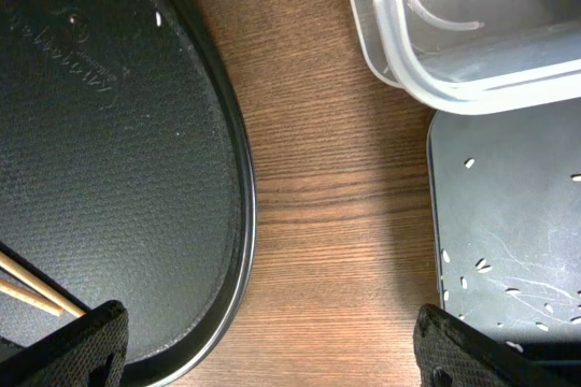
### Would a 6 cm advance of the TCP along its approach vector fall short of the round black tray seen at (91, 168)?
yes

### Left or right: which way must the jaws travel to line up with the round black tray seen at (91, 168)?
left

